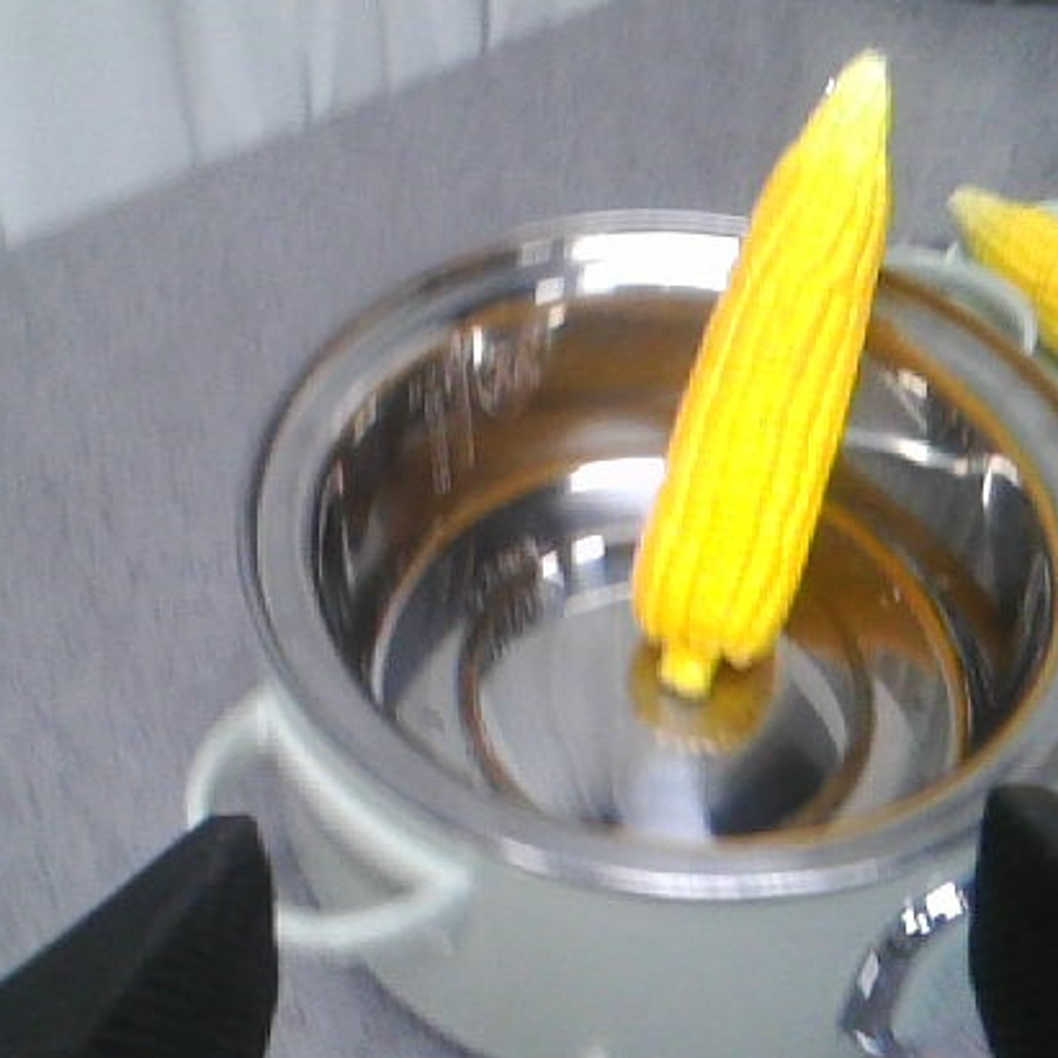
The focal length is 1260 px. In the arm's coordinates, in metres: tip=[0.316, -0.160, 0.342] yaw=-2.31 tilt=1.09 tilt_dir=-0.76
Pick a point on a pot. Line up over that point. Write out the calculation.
Pot: at (675, 956)
Going straight down, the gripper lands: below the image
Offset right in the image ≈ 0.023 m
Offset up in the image ≈ 0.062 m
Image right, in the arm's axes = (cos(yaw), sin(yaw)) = (cos(-2.31), sin(-2.31)) = (-0.674, -0.739)
Image up, in the arm's axes = (-sin(yaw), cos(yaw)) = (0.739, -0.674)
Move = offset right · image right + offset up · image up = 0.023 · (-0.674, -0.739) + 0.062 · (0.739, -0.674) = (0.030, -0.059) m
Target = tip + move = (0.316, -0.160) + (0.030, -0.059) = (0.346, -0.219) m
Distance to move = √(0.030² + (-0.059)²) = 0.066 m
Lined up already (within 0.02 m)? 0.066 ≥ 0.02, so no
